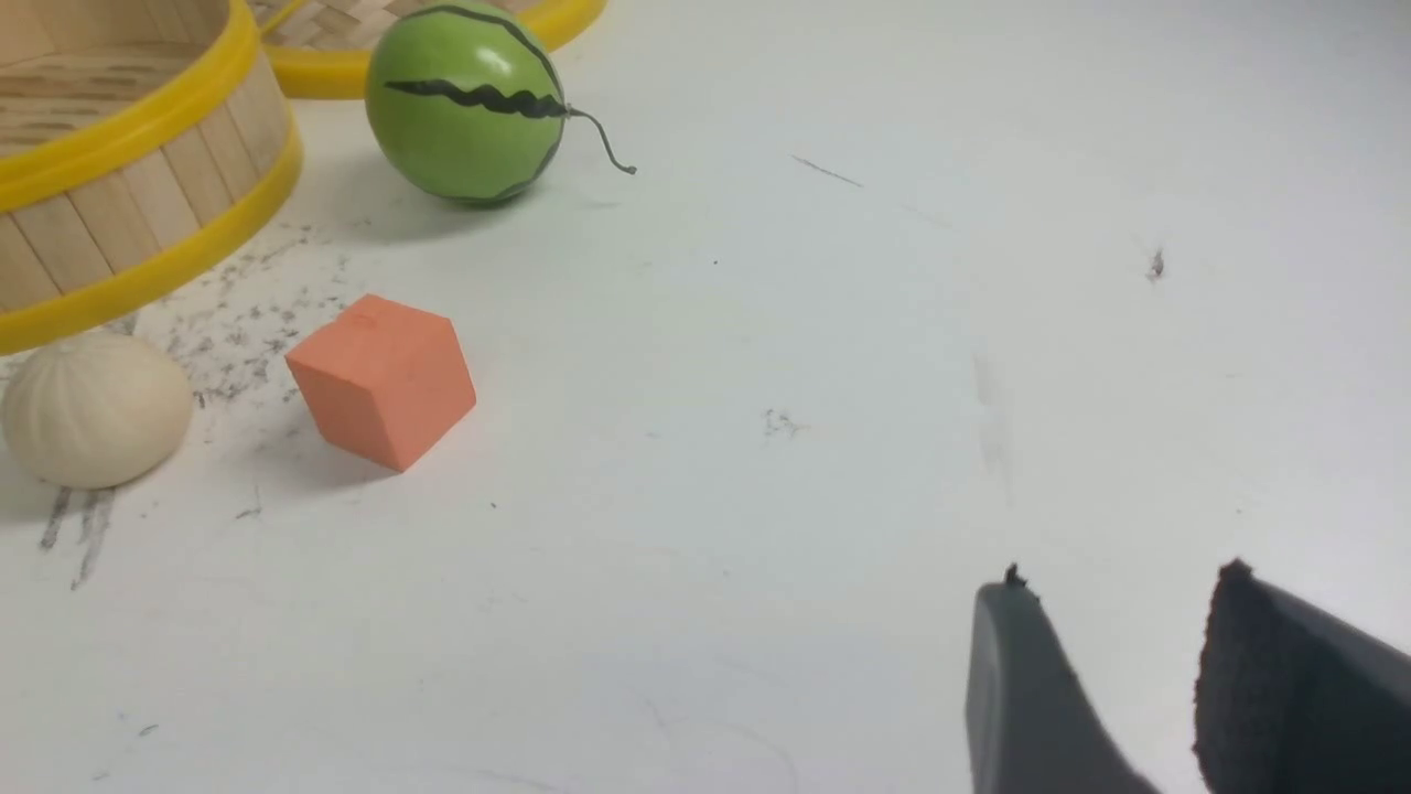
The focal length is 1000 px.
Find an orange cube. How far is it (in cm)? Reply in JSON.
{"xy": [383, 378], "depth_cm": 29.1}
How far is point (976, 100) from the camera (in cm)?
45.2
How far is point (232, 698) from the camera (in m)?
0.26
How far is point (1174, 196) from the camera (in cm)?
38.3
